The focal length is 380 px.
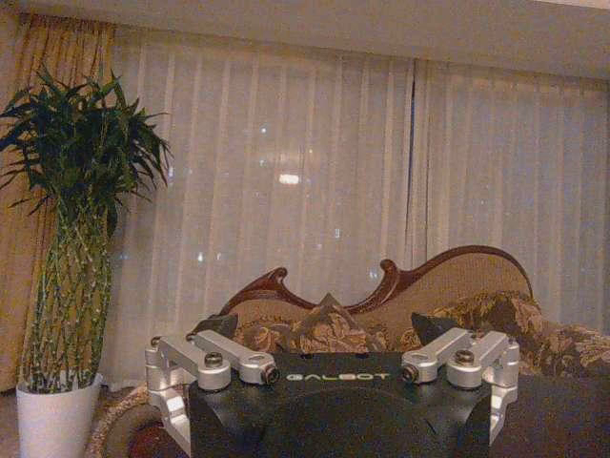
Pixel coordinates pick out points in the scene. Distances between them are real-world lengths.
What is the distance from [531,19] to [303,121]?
140.3cm

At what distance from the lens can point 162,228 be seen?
98.27 inches

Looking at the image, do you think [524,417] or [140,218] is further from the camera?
[140,218]

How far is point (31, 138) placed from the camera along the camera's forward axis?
164.6 centimetres

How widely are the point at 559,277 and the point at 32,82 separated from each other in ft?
12.31

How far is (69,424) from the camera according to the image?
5.339 ft

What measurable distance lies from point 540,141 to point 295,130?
5.988 feet

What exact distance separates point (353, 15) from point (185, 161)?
53.88 inches

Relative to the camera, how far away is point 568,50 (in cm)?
225.5

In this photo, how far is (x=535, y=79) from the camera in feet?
9.19

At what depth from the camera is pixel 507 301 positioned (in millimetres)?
1767

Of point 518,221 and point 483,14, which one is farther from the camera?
point 518,221

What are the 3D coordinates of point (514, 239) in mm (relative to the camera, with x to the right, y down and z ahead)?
(1512, 41, 2721)

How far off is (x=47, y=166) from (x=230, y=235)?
3.750 feet

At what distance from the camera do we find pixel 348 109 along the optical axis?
2623mm

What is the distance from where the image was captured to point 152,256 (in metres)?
2.48

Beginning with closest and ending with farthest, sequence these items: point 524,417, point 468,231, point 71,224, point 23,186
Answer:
1. point 524,417
2. point 71,224
3. point 23,186
4. point 468,231

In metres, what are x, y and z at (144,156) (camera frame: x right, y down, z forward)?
(-0.815, -0.394, 1.885)

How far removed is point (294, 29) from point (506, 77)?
5.394ft

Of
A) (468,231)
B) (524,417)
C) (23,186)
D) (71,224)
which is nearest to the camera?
(524,417)

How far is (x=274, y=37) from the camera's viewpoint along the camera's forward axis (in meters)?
2.42

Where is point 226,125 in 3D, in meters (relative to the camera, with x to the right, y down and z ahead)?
(-0.543, -0.738, 2.548)

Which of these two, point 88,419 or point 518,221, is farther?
point 518,221
